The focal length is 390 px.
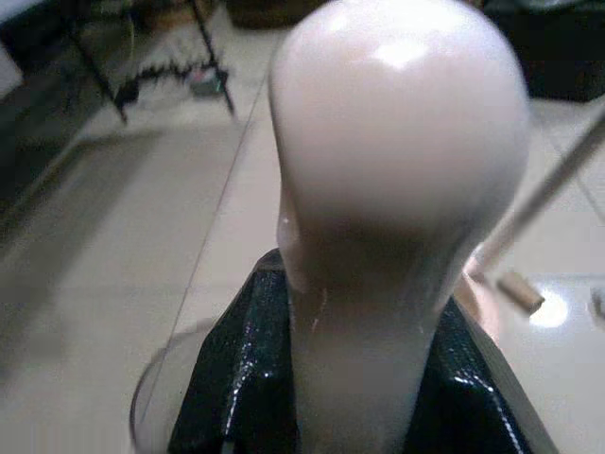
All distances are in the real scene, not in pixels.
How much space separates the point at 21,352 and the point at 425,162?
1111 mm

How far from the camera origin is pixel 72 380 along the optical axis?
2.729ft

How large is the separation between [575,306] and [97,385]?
99.8 cm

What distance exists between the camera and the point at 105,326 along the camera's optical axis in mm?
895

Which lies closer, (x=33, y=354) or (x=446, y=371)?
(x=446, y=371)

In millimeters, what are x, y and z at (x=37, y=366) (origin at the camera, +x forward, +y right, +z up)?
(865, -600, -312)

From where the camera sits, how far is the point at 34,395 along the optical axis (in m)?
0.828

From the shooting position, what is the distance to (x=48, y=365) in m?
0.862

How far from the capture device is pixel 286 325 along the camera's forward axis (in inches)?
2.39

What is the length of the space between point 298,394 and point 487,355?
0.101 feet

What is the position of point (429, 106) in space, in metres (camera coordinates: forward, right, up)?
(0.065, 0.021, 0.021)

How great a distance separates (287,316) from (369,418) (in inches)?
0.79

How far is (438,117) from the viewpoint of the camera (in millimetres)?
65

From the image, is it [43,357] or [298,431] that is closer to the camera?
[298,431]

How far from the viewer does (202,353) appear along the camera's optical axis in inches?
2.41

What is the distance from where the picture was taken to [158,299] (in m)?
0.919

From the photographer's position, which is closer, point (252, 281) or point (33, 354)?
point (252, 281)
